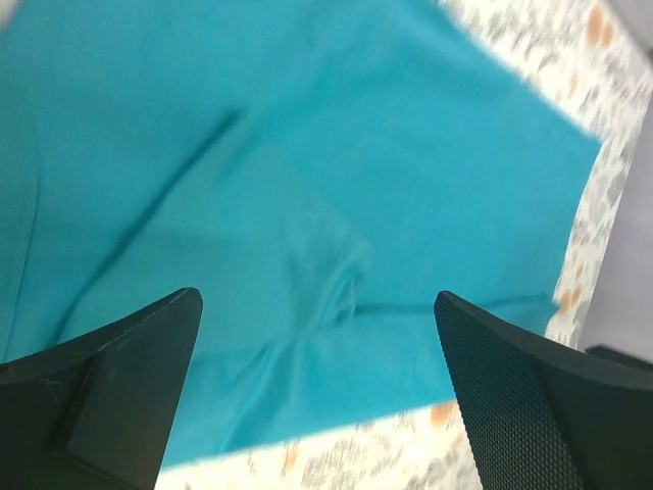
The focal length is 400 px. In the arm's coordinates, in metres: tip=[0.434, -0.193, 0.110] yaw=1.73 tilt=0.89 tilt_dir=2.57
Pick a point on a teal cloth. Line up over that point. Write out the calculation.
Teal cloth: at (320, 163)
Spot straight below the gripper: (207, 246)
Offset right in the image ≈ 0.078 m
Offset up in the image ≈ 0.042 m
Image right, in the arm's axes = (cos(yaw), sin(yaw)) = (cos(1.73), sin(1.73)) = (-0.159, 0.987)
Image up, in the arm's axes = (-sin(yaw), cos(yaw)) = (-0.987, -0.159)
Move = offset right × image right + offset up × image up = 0.078 × (-0.159, 0.987) + 0.042 × (-0.987, -0.159) = (-0.054, 0.070) m
Target = tip + move = (0.434, -0.193) + (-0.054, 0.070) = (0.380, -0.123) m
Length of the move = √((-0.054)² + 0.070²) = 0.088 m
Lined up before the move (within 0.02 m)? 0.088 ≥ 0.02, so no
